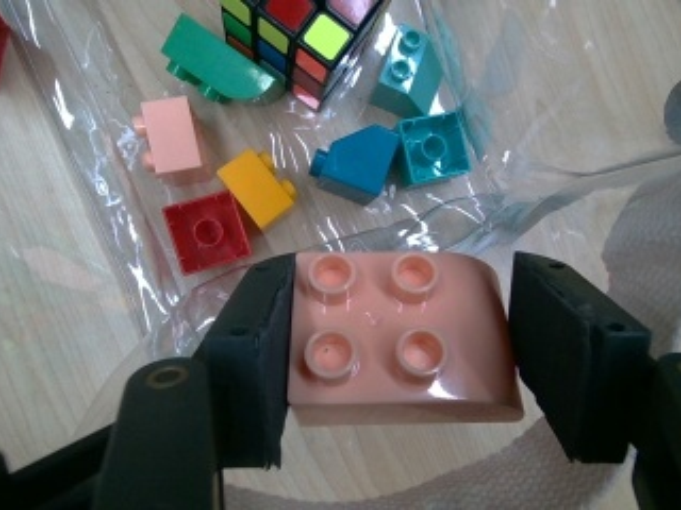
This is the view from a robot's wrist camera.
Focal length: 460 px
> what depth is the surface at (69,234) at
0.226 m
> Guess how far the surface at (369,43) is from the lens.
0.243 m
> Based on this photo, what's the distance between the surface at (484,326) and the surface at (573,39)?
0.249 m
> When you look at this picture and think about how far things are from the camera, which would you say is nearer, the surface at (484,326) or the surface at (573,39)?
The surface at (484,326)
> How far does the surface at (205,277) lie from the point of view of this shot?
0.234 m
